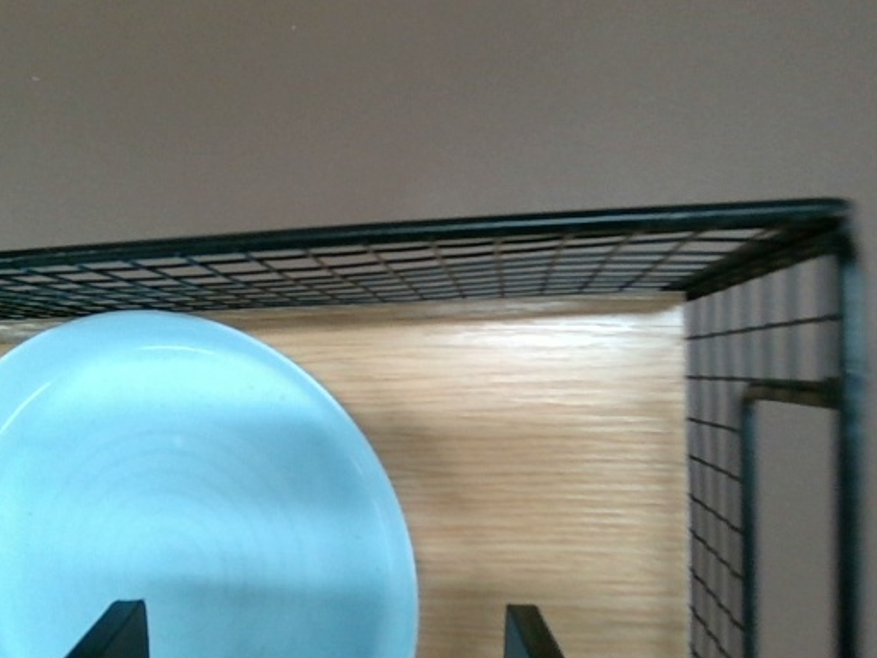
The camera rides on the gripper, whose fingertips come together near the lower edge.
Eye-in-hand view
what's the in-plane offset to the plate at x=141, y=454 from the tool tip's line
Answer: Left 7.2 cm, up 2.6 cm.
